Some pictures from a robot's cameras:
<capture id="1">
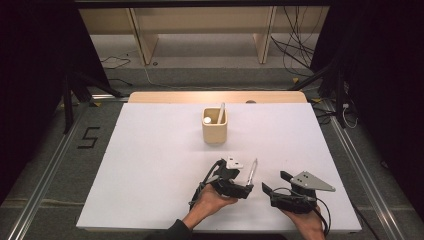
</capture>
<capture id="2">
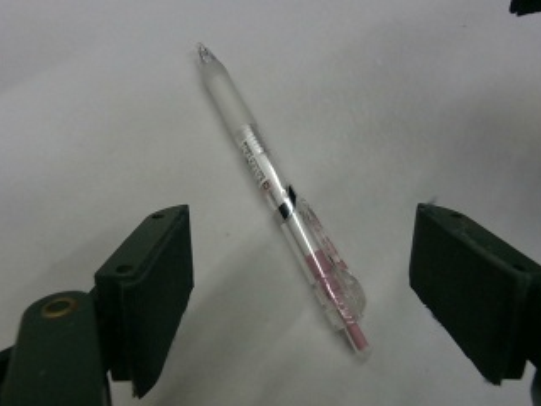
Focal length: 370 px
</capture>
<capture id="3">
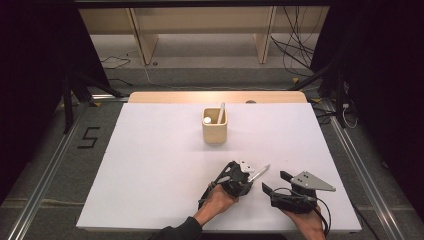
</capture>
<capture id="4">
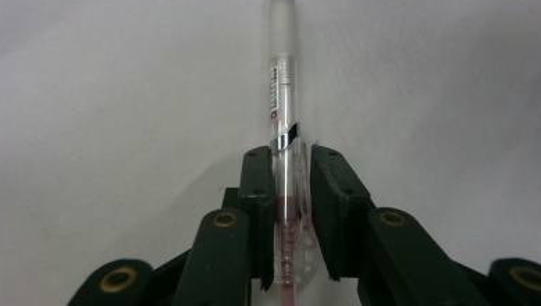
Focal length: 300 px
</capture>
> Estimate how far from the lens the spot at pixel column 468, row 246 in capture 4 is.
112 millimeters.
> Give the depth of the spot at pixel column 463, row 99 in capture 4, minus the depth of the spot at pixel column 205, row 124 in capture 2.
-27 millimeters.
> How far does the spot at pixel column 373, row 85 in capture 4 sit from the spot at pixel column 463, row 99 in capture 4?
42 millimeters.
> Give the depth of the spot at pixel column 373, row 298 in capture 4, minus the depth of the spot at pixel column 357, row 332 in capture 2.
-59 millimeters.
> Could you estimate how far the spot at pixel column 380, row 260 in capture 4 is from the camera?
61 millimeters.
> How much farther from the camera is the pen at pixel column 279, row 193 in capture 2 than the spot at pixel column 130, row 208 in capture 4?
36 millimeters.
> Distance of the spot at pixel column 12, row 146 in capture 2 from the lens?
143 millimeters.
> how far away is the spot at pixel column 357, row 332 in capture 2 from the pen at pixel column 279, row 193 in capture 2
58 millimeters.
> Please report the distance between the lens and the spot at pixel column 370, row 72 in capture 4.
139 millimeters.
